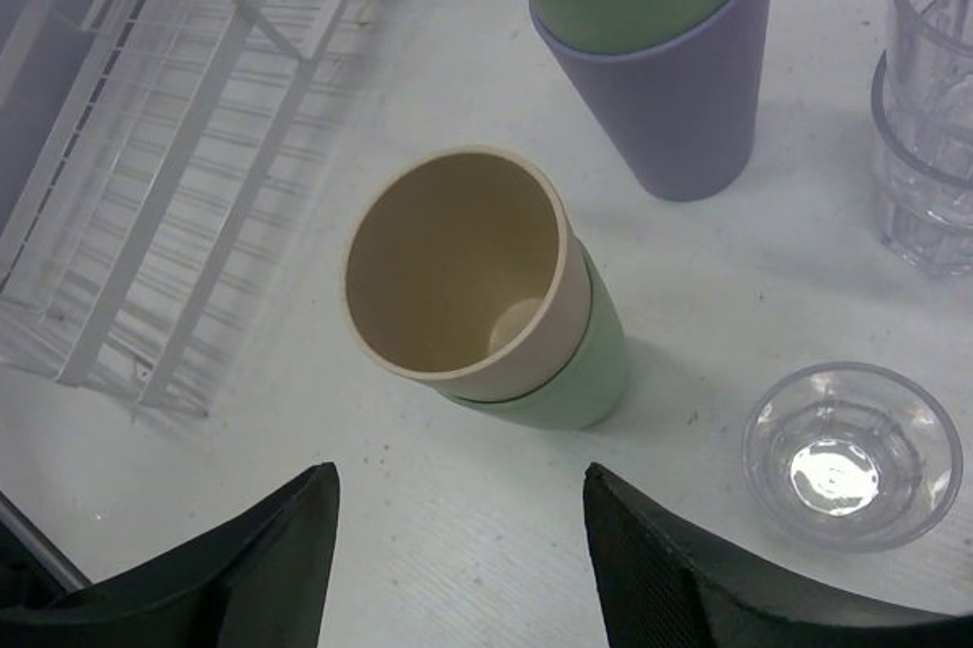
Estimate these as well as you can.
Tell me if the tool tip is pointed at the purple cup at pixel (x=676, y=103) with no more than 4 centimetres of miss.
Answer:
No.
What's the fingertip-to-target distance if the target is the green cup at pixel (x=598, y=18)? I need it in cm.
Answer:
15.6 centimetres.
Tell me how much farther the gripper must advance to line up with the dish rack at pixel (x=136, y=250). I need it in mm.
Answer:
208 millimetres.
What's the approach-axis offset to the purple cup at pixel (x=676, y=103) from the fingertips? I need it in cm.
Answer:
15.7 centimetres.
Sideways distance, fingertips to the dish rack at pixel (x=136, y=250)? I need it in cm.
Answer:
Left: 18.4 centimetres.
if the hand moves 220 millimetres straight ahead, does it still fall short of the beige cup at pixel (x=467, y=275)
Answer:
No.
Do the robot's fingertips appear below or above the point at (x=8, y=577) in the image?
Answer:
Above.
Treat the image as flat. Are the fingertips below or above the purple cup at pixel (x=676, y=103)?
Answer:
Below.
